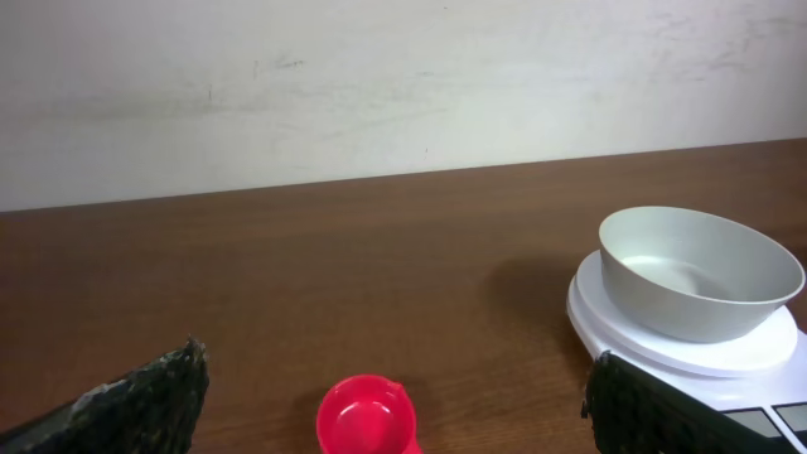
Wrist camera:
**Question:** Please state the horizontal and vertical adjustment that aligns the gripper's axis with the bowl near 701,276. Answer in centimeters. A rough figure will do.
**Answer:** 24 right / 10 down

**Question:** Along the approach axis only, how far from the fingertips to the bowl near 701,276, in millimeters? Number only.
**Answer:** 201

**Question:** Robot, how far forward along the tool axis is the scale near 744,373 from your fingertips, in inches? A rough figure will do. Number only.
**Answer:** 5

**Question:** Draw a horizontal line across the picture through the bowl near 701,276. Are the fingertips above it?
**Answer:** no

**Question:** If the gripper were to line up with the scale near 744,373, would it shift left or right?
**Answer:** right

